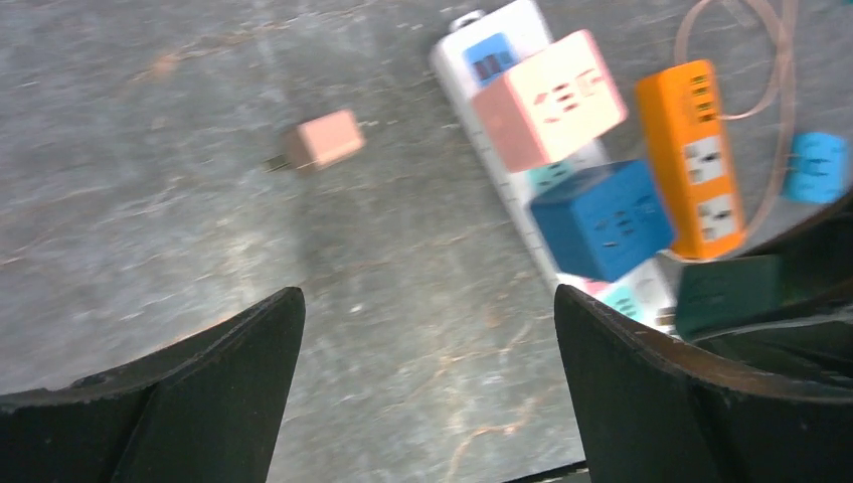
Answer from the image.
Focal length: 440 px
- If y increases upward from the bottom of the image, is the y of the white power strip minus the y of the pink cube at (549, 106) negative or positive?
- negative
- With y measured upward from the image's bottom edge, is the y of the pink cube at (549, 106) greater than the y of the white power strip?
- yes
- To close the horizontal gap between the white power strip and the gripper by moving only the white power strip, should it be shifted left or right?
- left
